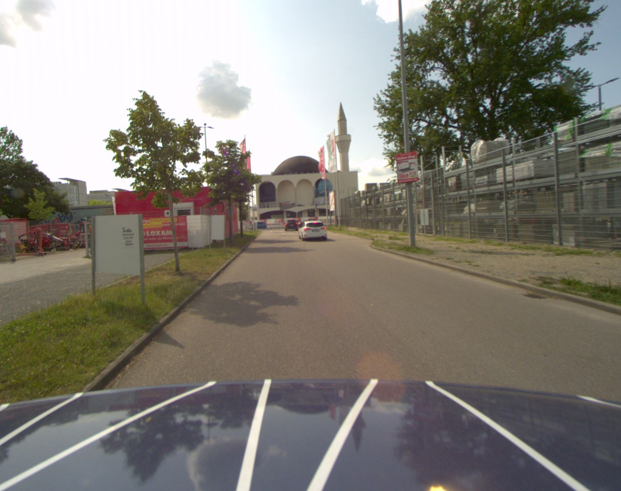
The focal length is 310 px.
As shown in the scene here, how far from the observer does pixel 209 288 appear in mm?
7814

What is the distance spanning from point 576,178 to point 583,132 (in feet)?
5.22

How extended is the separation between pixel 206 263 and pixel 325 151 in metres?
37.1

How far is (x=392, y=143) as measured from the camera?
114ft

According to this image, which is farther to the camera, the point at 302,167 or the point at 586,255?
the point at 302,167

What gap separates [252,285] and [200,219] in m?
9.53

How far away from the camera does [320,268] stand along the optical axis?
10.7 m

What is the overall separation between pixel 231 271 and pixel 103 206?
2838 inches

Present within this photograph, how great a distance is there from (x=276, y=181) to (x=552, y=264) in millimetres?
64256

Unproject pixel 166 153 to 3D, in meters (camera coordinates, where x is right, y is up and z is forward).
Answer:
(-3.50, 2.20, 7.05)

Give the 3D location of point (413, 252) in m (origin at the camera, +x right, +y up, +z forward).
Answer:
(3.90, -0.23, 13.07)

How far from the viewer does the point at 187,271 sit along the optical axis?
9.56 meters

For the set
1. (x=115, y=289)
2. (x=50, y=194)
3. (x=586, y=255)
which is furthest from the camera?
(x=50, y=194)

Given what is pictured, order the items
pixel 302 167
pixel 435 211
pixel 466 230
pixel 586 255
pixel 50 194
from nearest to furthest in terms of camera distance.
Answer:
1. pixel 586 255
2. pixel 466 230
3. pixel 435 211
4. pixel 50 194
5. pixel 302 167

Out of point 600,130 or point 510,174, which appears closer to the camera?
point 600,130

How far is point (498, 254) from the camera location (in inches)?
485

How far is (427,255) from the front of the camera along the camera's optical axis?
1261cm

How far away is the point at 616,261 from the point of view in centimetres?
986

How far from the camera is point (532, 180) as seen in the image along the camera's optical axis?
13953 mm

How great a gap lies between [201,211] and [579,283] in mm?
14739

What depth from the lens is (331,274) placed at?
31.5 feet

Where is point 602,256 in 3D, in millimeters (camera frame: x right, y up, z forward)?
(8430, -263, 10590)

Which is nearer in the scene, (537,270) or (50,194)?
(537,270)
